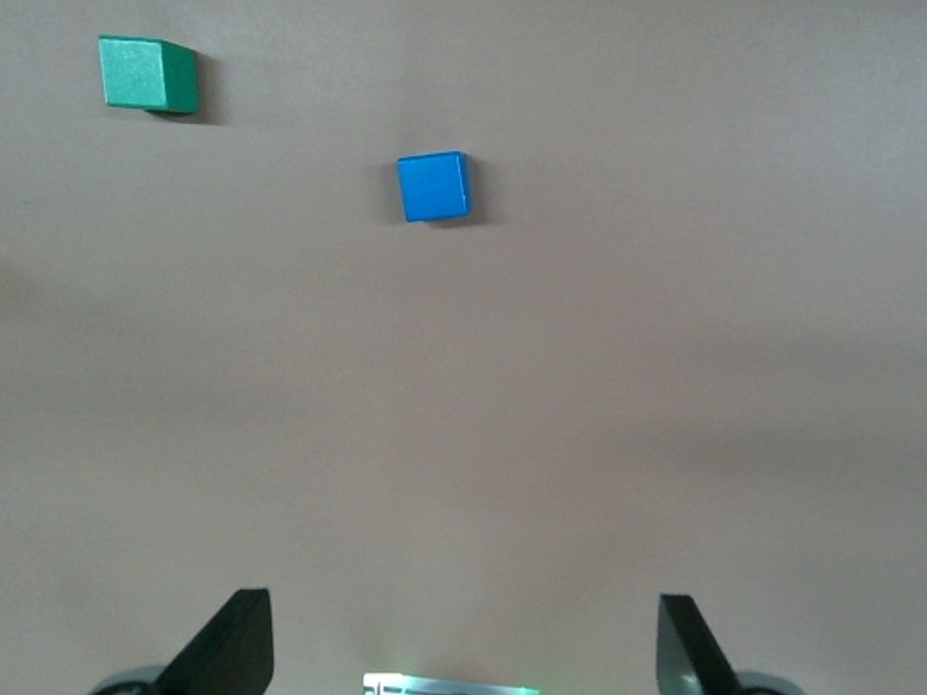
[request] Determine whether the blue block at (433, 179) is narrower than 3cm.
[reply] no
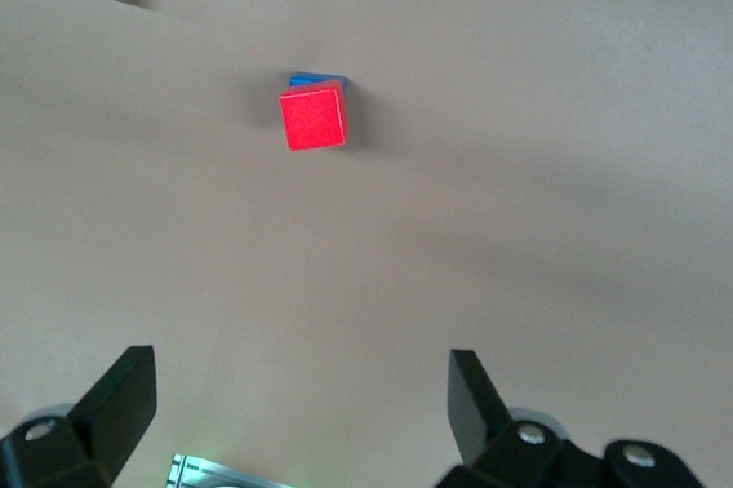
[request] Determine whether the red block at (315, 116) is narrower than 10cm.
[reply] yes
